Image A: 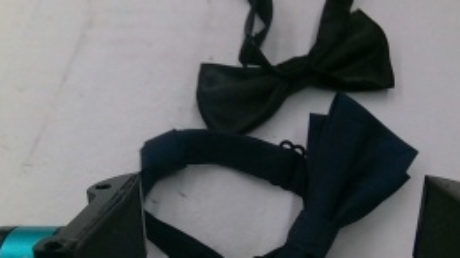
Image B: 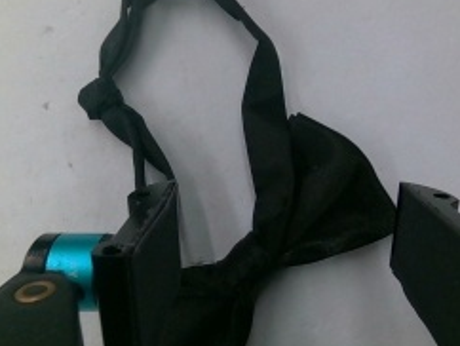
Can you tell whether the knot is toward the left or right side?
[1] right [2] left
[2] left
